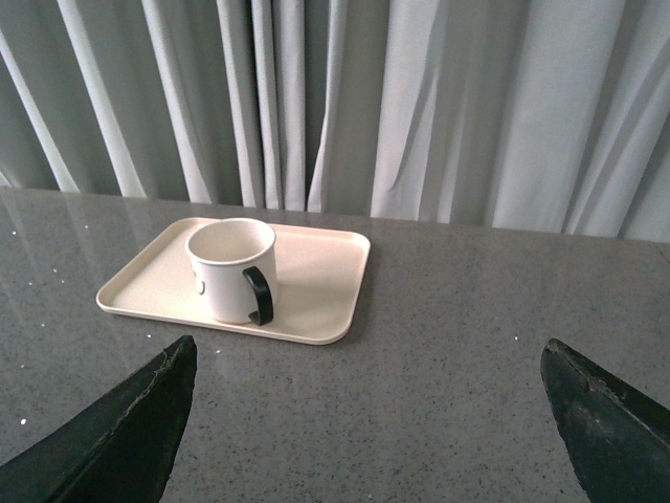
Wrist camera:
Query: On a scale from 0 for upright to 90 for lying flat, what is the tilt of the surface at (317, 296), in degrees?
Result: about 90 deg
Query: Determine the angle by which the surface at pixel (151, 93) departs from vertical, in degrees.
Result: about 2 deg
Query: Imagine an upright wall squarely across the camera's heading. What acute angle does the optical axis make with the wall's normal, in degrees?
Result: about 32 deg
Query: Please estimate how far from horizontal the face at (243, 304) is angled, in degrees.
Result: about 87 deg
